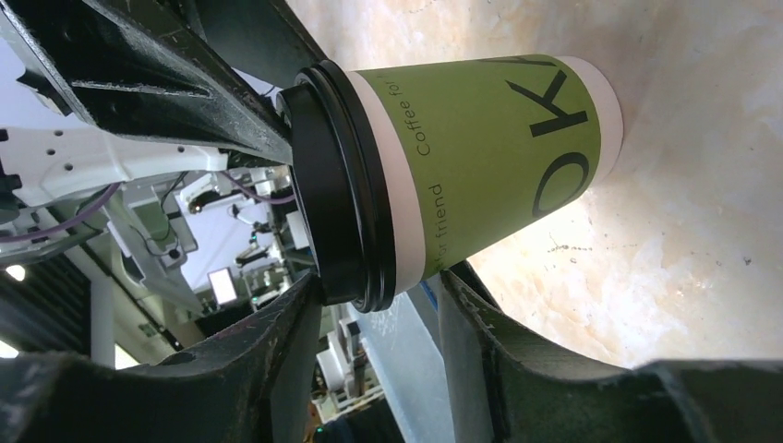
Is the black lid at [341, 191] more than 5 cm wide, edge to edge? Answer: nope
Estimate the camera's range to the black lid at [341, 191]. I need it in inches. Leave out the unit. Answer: 4
